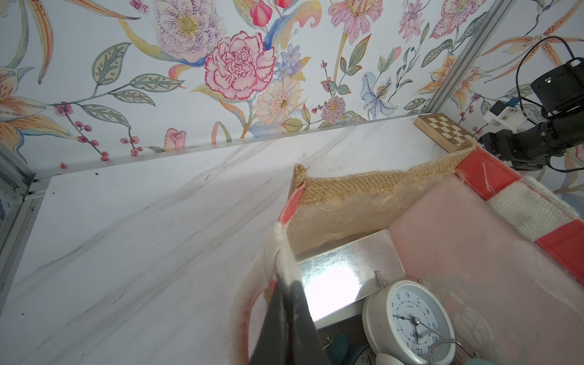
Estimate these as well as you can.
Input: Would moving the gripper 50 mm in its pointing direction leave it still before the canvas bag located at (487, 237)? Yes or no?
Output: Yes
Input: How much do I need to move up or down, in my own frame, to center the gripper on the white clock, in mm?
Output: 131 mm down relative to the gripper axis.
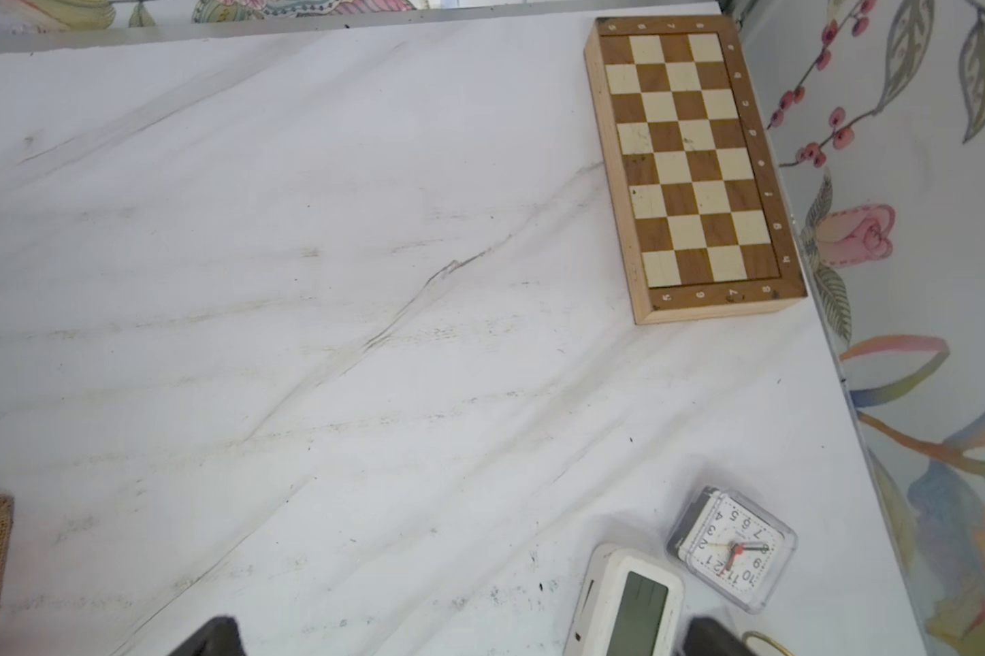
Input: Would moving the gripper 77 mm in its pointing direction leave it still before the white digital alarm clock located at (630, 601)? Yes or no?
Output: Yes
